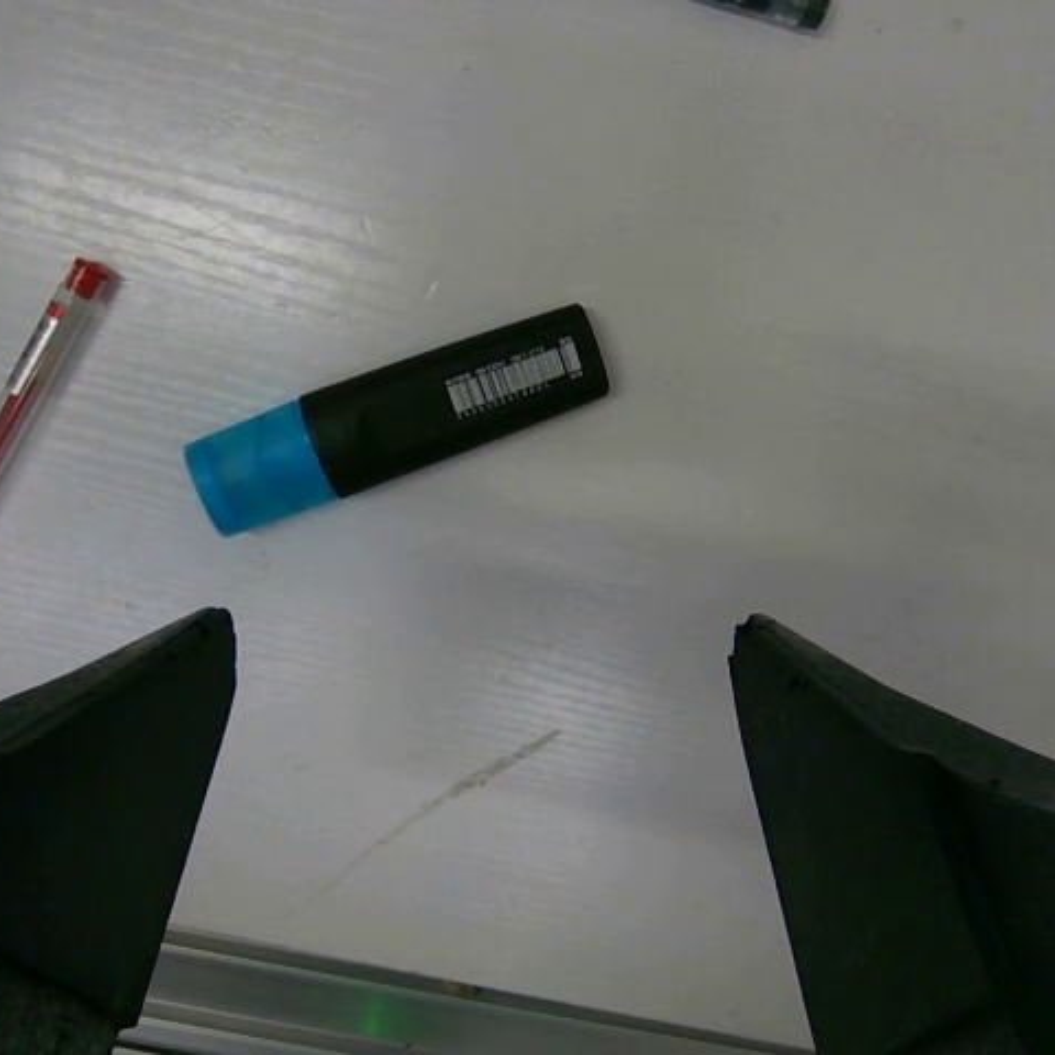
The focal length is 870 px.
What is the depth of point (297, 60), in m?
0.20
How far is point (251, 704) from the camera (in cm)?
24.1
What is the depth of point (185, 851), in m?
0.13
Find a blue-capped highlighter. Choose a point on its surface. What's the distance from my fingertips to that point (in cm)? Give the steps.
Where the fingertips would meet: at (479, 632), depth ≈ 14.9 cm
Blue-capped highlighter: at (365, 429), depth ≈ 21.0 cm
Ahead = object depth − fingertip depth = 21.0 − 14.9 = 6.1 cm
Right of the fingertips ≈ -3.0 cm
Down from the fingertips ≈ -4.1 cm
Total distance = √(ahead² + right² + down²) = √(6.1² + (-3.0)² + (-4.1)²) = 7.9 cm
